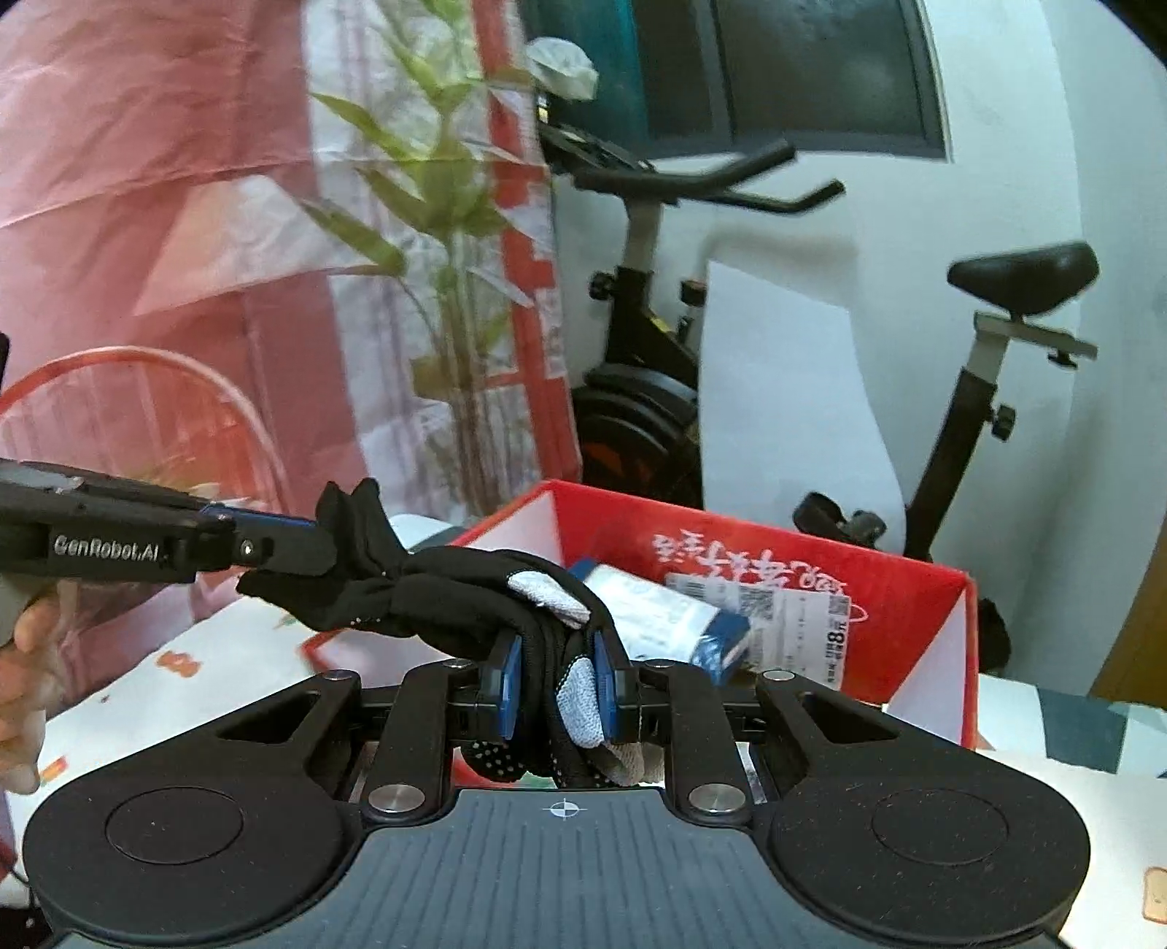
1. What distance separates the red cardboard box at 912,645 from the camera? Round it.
11 inches
